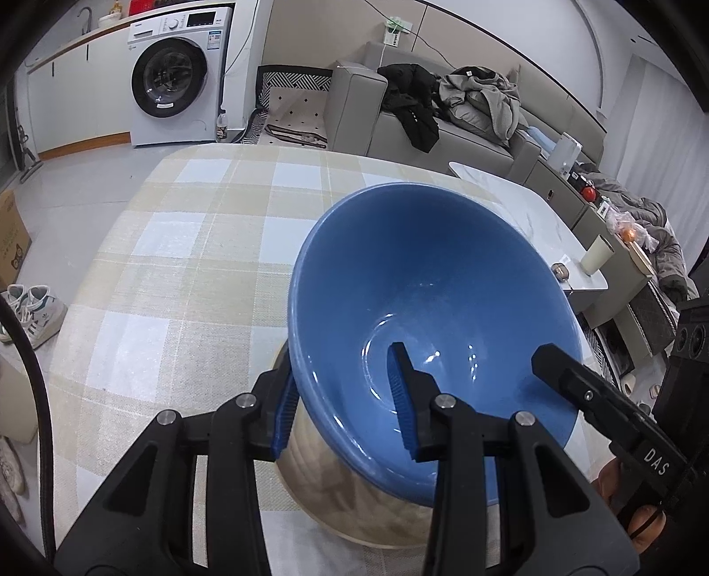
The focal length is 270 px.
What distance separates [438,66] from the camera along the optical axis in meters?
1.624

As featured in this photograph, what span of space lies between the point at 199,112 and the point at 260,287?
1944mm

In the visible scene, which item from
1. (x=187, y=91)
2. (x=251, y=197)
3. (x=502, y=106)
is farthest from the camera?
(x=502, y=106)

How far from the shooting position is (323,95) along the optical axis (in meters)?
2.139

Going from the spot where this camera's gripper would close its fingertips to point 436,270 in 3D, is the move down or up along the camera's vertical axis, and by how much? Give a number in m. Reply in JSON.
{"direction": "up", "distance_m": 0.042}

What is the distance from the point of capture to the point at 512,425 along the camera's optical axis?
6.4cm

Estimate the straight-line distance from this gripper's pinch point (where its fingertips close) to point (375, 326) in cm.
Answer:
7.0

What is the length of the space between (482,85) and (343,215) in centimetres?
241.6

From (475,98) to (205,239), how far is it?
2304 mm

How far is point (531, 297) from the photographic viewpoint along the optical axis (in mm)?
186

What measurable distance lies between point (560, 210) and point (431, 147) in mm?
1028

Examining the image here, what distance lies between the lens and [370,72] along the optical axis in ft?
4.829

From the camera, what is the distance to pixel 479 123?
177.5 centimetres

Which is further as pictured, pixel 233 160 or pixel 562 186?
pixel 562 186

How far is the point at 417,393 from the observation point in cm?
8.4

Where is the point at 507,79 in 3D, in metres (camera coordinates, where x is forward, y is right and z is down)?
(1.621, 1.484, -1.828)

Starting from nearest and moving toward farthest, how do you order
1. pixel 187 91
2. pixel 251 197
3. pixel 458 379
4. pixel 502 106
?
1. pixel 458 379
2. pixel 251 197
3. pixel 187 91
4. pixel 502 106

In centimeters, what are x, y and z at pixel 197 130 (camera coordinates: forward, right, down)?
(157.5, -109.4, -111.4)

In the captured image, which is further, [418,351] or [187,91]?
[187,91]

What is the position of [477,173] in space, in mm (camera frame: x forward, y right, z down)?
(1139, 652, -520)

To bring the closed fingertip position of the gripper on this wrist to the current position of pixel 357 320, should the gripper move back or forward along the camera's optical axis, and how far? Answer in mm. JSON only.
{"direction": "forward", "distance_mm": 51}

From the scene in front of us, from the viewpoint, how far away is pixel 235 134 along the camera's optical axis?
1721 millimetres

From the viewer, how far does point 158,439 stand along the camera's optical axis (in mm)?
54

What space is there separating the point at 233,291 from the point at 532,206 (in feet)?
4.402

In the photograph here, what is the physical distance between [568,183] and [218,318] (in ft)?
6.817

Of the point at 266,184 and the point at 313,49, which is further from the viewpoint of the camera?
the point at 313,49

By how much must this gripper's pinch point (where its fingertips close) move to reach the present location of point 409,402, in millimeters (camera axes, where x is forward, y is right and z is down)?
(-49, 22, 6)
